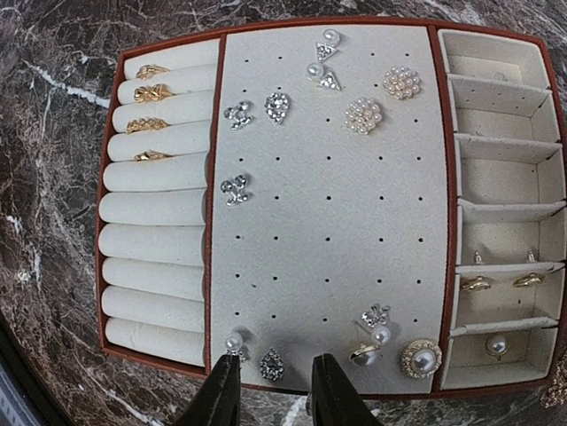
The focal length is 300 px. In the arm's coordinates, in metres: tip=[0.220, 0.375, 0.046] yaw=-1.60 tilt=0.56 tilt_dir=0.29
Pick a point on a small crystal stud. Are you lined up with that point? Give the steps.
Small crystal stud: pixel (273, 364)
Spot straight below the gripper: (282, 356)
Gap right in the image ≈ -0.003 m
Gap up in the image ≈ -0.003 m
Image right, in the arm's axes = (cos(yaw), sin(yaw)) = (cos(-1.60), sin(-1.60)) = (-0.029, -1.000)
Image up, in the arm's axes = (-sin(yaw), cos(yaw)) = (1.000, -0.029)
Move = gap right · image right + gap up · image up = -0.003 · (-0.029, -1.000) + (-0.003) · (1.000, -0.029) = (-0.003, 0.003) m
New position = tip + move = (0.220, 0.375) + (-0.003, 0.003) = (0.217, 0.378) m
Length of the move = √((-0.003)² + 0.003²) = 0.004 m
Lined up (within 0.02 m)? 0.004 < 0.02, so yes
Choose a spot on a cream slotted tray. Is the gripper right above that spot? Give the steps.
Cream slotted tray: pixel (354, 231)
Spot straight below the gripper: (282, 356)
Gap right in the image ≈ 0.026 m
Gap up in the image ≈ 0.047 m
Image right, in the arm's axes = (cos(yaw), sin(yaw)) = (cos(-1.60), sin(-1.60)) = (-0.029, -1.000)
Image up, in the arm's axes = (-sin(yaw), cos(yaw)) = (1.000, -0.029)
Move = gap right · image right + gap up · image up = 0.026 · (-0.029, -1.000) + 0.047 · (1.000, -0.029) = (0.046, -0.027) m
New position = tip + move = (0.220, 0.375) + (0.046, -0.027) = (0.266, 0.348) m
Length of the move = √(0.046² + (-0.027)²) = 0.053 m
Lined up (within 0.02 m)? 0.053 ≥ 0.02, so no
